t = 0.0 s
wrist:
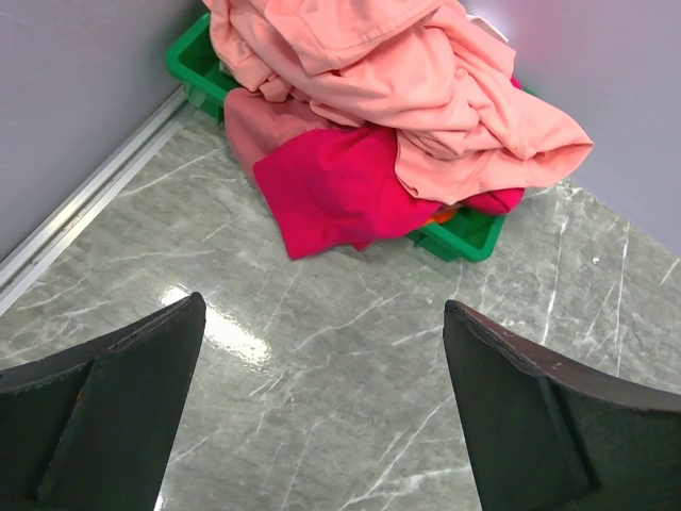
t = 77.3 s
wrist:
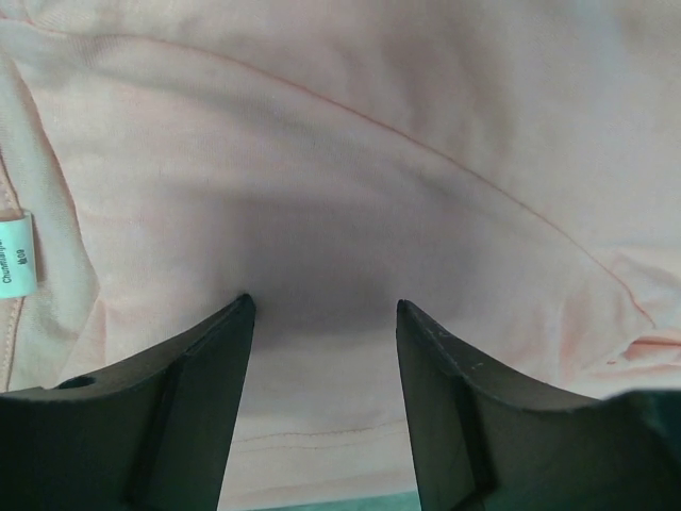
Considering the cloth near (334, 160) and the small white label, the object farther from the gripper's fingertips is the small white label.
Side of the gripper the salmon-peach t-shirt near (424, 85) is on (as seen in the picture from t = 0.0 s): right
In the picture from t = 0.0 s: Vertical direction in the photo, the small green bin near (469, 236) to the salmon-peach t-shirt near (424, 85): up.
